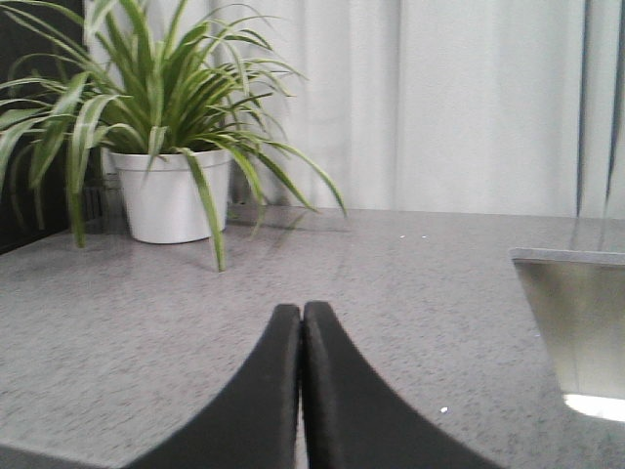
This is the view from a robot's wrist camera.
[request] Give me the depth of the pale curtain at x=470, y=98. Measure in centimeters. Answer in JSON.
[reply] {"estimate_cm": 76.5}
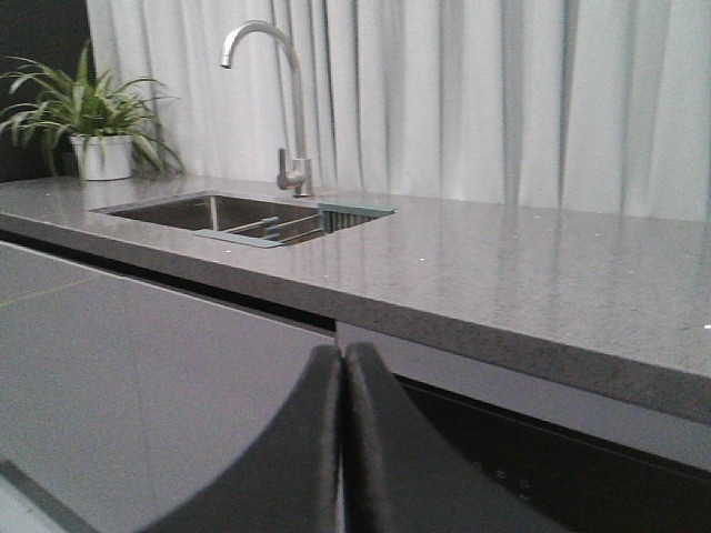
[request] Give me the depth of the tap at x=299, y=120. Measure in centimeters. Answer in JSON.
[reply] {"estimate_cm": 131.8}
